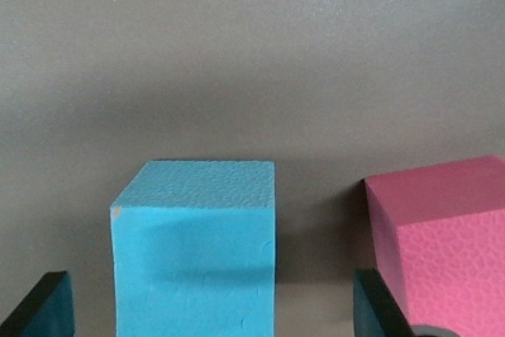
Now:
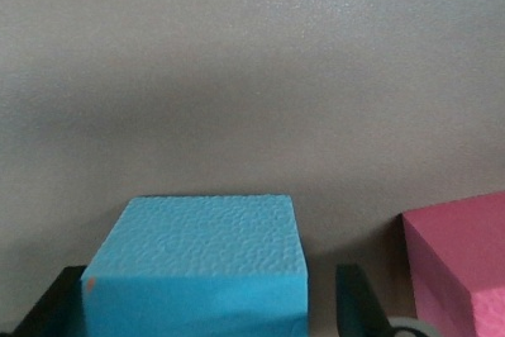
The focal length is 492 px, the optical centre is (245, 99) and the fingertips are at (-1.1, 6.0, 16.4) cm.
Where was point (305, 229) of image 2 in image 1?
[286, 189]
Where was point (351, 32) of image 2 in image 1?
[324, 31]
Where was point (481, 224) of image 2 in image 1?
[422, 185]
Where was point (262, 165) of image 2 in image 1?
[252, 137]
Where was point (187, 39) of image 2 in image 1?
[194, 35]
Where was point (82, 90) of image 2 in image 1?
[111, 74]
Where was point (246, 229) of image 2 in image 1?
[234, 182]
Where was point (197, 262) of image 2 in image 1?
[195, 201]
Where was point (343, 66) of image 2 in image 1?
[317, 59]
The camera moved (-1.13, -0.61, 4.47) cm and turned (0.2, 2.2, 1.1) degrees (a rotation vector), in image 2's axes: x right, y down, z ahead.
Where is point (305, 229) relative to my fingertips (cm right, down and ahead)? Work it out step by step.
Match in image 1: (286, 189)
Lens distortion: small
Corrected for the turn = (286, 189) rotated by (-0.2, -2.2, -1.1) degrees = (269, 190)
Disparity in y = 190 - 229 = -39 px
Pixels from centre = 190 - 99 = 91 px
Depth = (focal length * move down - pixels from centre * move ahead) / disparity = (492 * (-0.61) - 91 * 4.47) / (-39) = (-300.12 - 406.77) / (-39) = -706.89 / (-39) = 18.1 cm
Right of the camera = (x - centre x) * depth / focal length = (305 - 245) * 18.1 / 492 = 2.2 cm
Down from the camera = (y - centre y) * depth / focal length = (229 - 99) * 18.1 / 492 = 4.8 cm
From the fingertips = (right, down, depth) - fingertips = (2.2, 4.8, 18.1) - (-1.1, 6.0, 16.4) = (3.3, -1.2, 1.7) cm
Between the fingers? no
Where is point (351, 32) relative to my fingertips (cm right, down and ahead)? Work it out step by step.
Match in image 1: (324, 31)
Lens distortion: small
Corrected for the turn = (324, 31) rotated by (-0.2, -2.2, -1.1) degrees = (303, 32)
Disparity in x = 303 - 351 = -48 px
Pixels from centre = 303 - 245 = 58 px
Depth = (focal length * move right - pixels from centre * move ahead) / disparity = (492 * (-1.13) - 58 * 4.47) / (-48) = (-555.96 - 259.26) / (-48) = -815.22 / (-48) = 17.0 cm
Right of the camera = (x - centre x) * depth / focal length = (351 - 245) * 17.0 / 492 = 3.7 cm
Down from the camera = (y - centre y) * depth / focal length = (32 - 99) * 17.0 / 492 = -2.3 cm
From the fingertips = (right, down, depth) - fingertips = (3.7, -2.3, 17.0) - (-1.1, 6.0, 16.4) = (4.8, -8.3, 0.6) cm
Between the fingers? no
